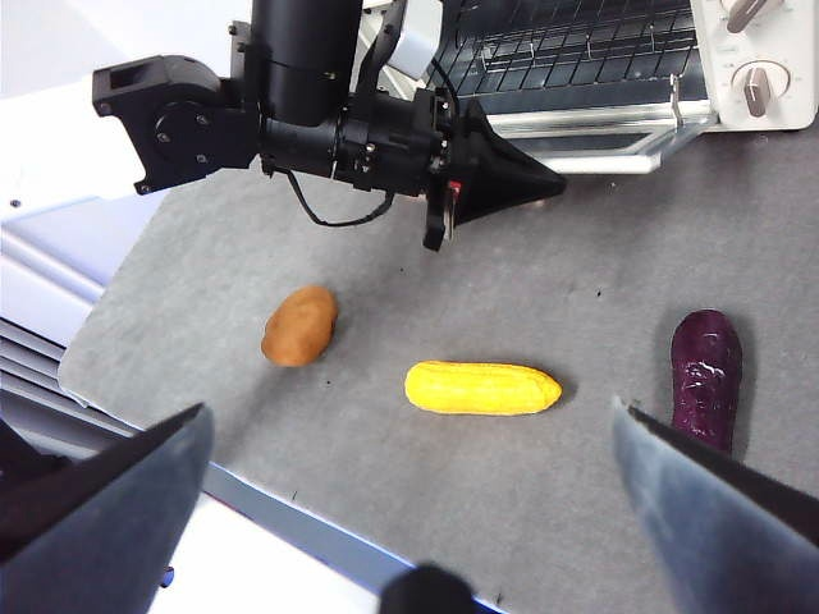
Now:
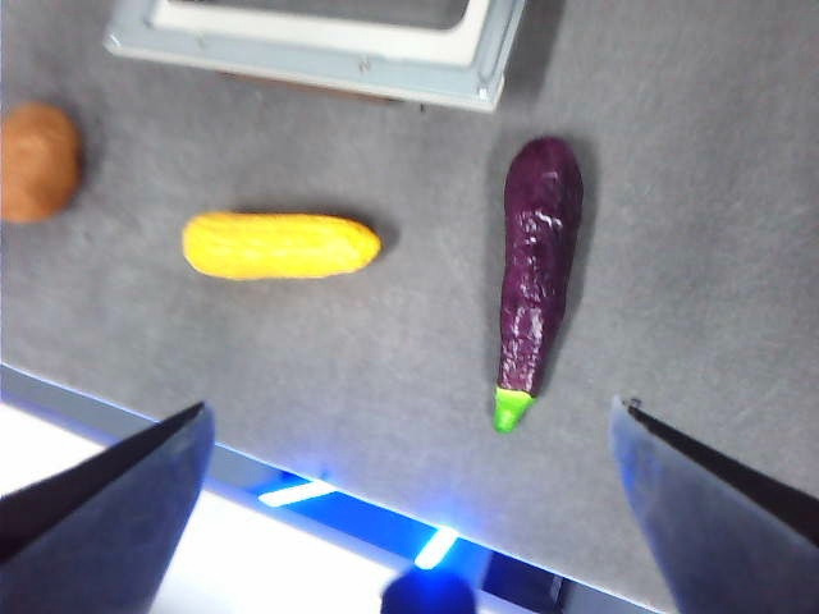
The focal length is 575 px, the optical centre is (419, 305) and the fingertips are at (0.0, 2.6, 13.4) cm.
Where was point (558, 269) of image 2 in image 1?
[723, 412]
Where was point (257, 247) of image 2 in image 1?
[463, 385]
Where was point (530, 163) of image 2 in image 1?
[693, 326]
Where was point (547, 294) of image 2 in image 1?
[713, 432]
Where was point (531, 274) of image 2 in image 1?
[698, 412]
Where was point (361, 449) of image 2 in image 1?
[535, 575]
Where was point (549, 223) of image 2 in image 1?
[712, 371]
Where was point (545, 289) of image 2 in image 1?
[712, 427]
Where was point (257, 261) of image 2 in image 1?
[462, 396]
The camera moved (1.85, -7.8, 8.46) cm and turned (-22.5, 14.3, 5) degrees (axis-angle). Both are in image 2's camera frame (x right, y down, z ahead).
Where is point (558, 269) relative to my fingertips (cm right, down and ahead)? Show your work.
Same point in image 1: (723, 412)
Lens distortion: small
With the camera's turn undone = (723, 412) rotated by (22.5, -14.3, -5) degrees = (557, 164)
Parallax in y = 164 − 269 = -105 px
Pixels from centre = 164 − 305 = -141 px
Depth = (focal length × move down − pixels from centre × move ahead) ÷ parallax = (575 × (-7.8) − (-141) × 8.46) ÷ (-105) = (-4485 − (-1192.86)) ÷ (-105) = -3292.14 ÷ (-105) = 31.4 cm
Right of the camera = (x − centre x) × depth ÷ focal length = (558 − 419) × 31.4 ÷ 575 = 7.6 cm
Down from the camera = (y − centre y) × depth ÷ focal length = (269 − 305) × 31.4 ÷ 575 = -2.0 cm
Offset = (right, down, depth) − fingertips = (7.6, -2.0, 31.4) − (0.0, 2.6, 13.4) = (7.6, -4.6, 18.0) cm
Is that point where the fingertips would close? no
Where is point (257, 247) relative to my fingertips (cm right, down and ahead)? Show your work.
Same point in image 1: (463, 385)
Lens distortion: small
With the camera's turn undone = (463, 385) rotated by (22.5, -14.3, -5) degrees = (313, 156)
Parallax in y = 156 − 247 = -91 px
Pixels from centre = 156 − 305 = -149 px
Depth = (focal length × move down − pixels from centre × move ahead) ÷ parallax = (575 × (-7.8) − (-149) × 8.46) ÷ (-91) = (-4485 − (-1260.54)) ÷ (-91) = -3224.46 ÷ (-91) = 35.4 cm
Right of the camera = (x − centre x) × depth ÷ focal length = (257 − 419) × 35.4 ÷ 575 = -10.0 cm
Down from the camera = (y − centre y) × depth ÷ focal length = (247 − 305) × 35.4 ÷ 575 = -3.6 cm
Offset = (right, down, depth) − fingertips = (-10.0, -3.6, 35.4) − (0.0, 2.6, 13.4) = (-10.0, -6.2, 22.0) cm
Is that point where the fingertips would close? no
